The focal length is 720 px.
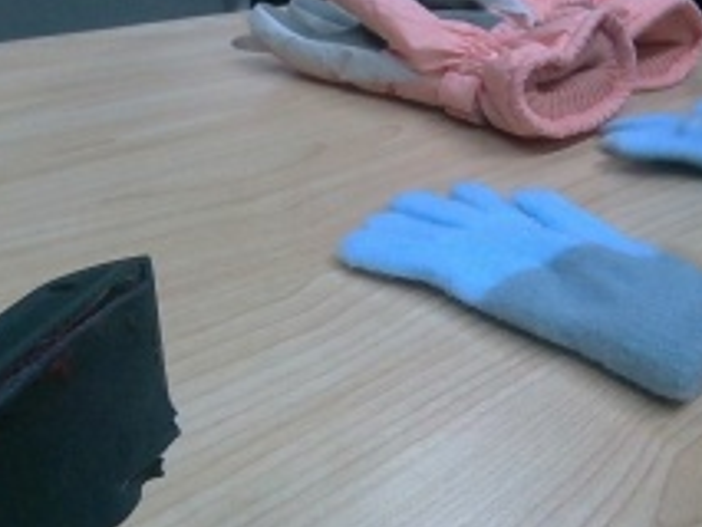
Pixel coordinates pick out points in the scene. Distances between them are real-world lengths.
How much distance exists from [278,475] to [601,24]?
10.70 inches

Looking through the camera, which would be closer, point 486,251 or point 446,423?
point 446,423

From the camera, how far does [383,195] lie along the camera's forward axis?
28.7 centimetres

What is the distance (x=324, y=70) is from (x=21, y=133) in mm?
149

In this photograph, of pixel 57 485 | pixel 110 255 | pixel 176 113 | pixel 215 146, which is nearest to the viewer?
pixel 57 485

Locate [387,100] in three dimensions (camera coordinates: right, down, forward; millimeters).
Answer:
(21, -87, 381)

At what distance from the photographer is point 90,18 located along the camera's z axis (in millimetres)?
1447

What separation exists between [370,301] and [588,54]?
0.192m

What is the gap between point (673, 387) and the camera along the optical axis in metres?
0.174

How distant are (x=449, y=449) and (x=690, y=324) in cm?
7.5

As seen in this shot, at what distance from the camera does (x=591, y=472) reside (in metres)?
0.163

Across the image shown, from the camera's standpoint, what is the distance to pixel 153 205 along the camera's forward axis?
0.925 feet

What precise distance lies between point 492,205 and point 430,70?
0.112m

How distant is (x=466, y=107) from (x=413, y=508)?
8.81 inches

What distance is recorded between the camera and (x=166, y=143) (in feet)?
1.093

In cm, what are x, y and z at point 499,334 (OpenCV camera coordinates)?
(4.5, 2.1, 20.9)

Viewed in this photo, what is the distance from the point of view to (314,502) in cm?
16.1

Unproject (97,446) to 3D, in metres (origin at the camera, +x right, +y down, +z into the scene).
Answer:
(-0.027, 0.020, 0.081)

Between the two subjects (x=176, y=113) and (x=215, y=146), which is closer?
(x=215, y=146)

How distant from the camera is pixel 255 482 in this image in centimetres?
16.6

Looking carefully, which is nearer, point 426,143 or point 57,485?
point 57,485

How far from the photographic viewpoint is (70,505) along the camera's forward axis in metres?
0.077

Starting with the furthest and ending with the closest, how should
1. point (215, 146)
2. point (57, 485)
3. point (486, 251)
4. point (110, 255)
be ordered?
1. point (215, 146)
2. point (110, 255)
3. point (486, 251)
4. point (57, 485)
